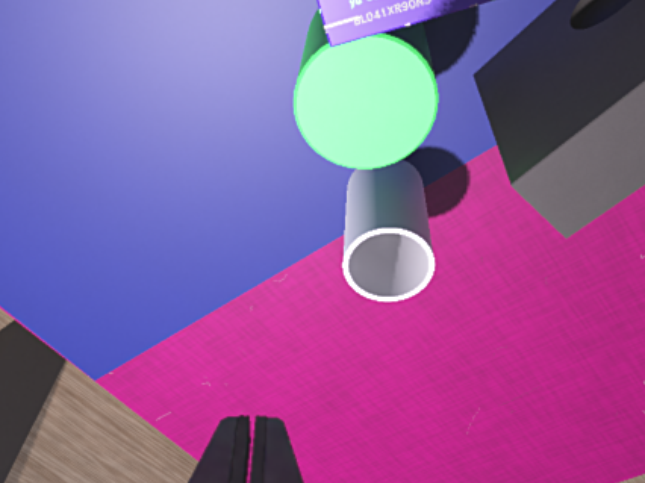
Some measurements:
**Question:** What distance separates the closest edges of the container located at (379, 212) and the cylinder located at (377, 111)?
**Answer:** ~3.3 cm

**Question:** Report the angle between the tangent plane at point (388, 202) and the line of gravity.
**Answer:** ~0°

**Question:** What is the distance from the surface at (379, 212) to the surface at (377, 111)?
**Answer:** ~6.2 cm

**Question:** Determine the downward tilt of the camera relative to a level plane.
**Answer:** ~55°

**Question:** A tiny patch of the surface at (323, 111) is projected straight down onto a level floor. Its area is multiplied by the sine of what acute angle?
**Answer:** ~90°

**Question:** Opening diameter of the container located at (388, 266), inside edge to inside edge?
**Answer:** ~4.0 cm

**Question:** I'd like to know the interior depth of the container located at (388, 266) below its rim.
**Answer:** ~7.1 cm

